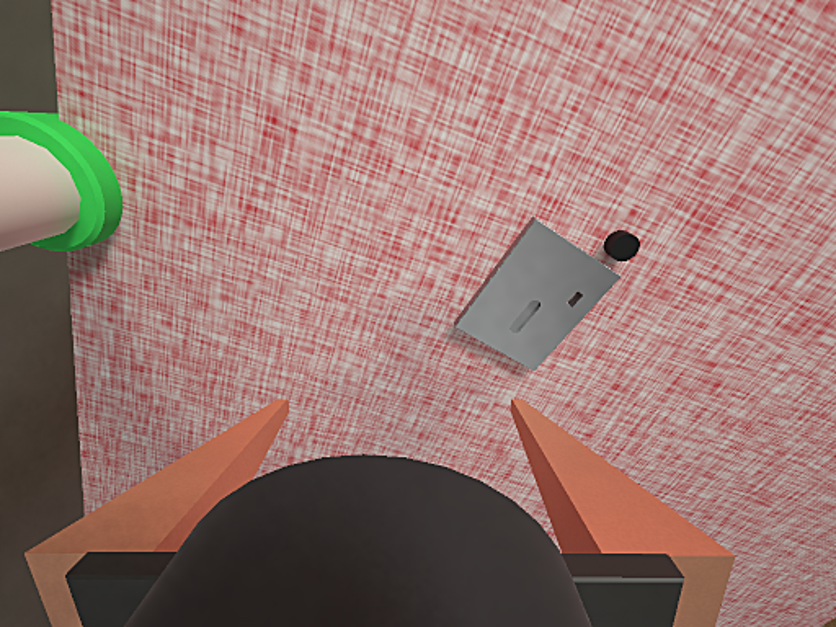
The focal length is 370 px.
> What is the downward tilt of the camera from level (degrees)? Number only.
64
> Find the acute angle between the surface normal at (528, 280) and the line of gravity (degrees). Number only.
0
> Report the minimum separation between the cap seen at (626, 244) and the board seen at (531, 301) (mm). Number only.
7
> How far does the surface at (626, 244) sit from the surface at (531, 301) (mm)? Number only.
77
